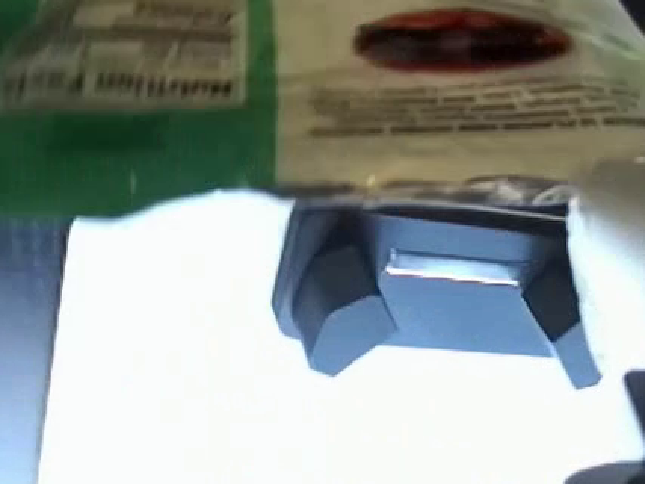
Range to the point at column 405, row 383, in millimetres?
479 millimetres
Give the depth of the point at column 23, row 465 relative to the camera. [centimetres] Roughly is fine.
47 centimetres
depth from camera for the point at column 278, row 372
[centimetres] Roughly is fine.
46 centimetres
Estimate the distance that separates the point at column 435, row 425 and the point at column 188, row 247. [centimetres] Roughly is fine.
15 centimetres
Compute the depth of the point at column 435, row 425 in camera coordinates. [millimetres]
497 millimetres
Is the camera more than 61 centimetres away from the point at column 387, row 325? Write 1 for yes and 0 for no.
0
